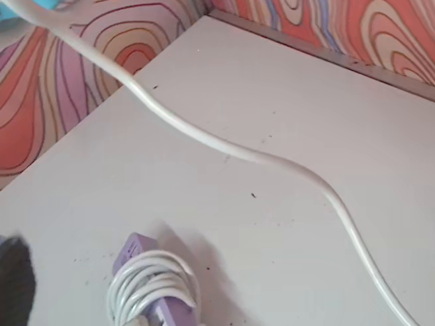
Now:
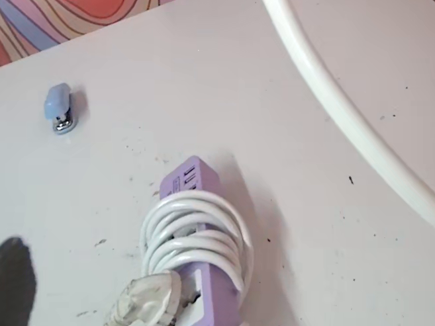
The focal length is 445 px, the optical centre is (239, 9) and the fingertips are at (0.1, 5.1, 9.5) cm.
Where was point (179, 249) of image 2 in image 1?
[139, 299]
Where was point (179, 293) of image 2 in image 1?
out of view
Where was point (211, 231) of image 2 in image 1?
[159, 275]
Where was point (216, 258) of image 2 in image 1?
[168, 291]
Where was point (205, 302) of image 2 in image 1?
[168, 323]
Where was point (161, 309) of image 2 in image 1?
out of view
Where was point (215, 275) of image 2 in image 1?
[171, 302]
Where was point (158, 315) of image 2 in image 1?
out of view
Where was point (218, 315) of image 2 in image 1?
out of view
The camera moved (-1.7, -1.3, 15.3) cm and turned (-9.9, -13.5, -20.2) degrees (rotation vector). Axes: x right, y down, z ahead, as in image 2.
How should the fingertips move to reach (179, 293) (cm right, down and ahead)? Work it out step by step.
In image 1: out of view, so can't triangulate
Estimated depth ≈ 29.9 cm
Right of the camera ≈ -4.0 cm
Down from the camera ≈ 17.8 cm
Offset = (right, down, depth) - fingertips = (-4.0, 17.8, 29.9) - (0.1, 5.1, 9.5) = (-4.1, 12.7, 20.4) cm
Between the fingers? no
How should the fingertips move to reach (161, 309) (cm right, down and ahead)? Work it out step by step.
In image 1: out of view, so can't triangulate
Estimated depth ≈ 29.2 cm
Right of the camera ≈ -5.0 cm
Down from the camera ≈ 18.4 cm
Offset = (right, down, depth) - fingertips = (-5.0, 18.4, 29.2) - (0.1, 5.1, 9.5) = (-5.1, 13.3, 19.7) cm
Between the fingers? no
